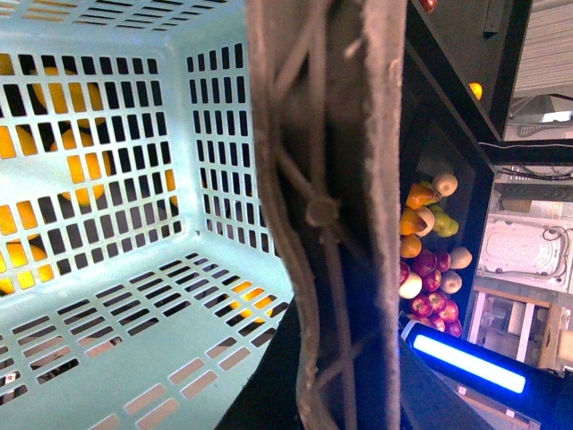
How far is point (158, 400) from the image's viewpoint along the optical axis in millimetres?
209

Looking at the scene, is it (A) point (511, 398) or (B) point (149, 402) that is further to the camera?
(A) point (511, 398)

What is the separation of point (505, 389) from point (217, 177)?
1.124ft

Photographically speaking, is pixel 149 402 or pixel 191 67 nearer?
pixel 149 402

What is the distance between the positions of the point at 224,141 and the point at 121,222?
0.121m

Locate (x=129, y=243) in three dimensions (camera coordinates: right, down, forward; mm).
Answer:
(-154, 34, 324)

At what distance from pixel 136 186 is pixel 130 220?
1.26 inches

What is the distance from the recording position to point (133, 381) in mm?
222

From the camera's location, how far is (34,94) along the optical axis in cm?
24.8

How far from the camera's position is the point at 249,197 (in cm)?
31.5

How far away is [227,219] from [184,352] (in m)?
0.132

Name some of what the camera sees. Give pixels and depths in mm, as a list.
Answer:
- light bar (467, 362): 365 mm

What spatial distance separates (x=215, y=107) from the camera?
11.78 inches

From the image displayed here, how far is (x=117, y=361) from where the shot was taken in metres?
0.235

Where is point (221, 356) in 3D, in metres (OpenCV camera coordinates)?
(-0.051, 0.105, 0.243)

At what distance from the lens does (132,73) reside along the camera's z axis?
11.30 inches

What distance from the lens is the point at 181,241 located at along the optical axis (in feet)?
1.180
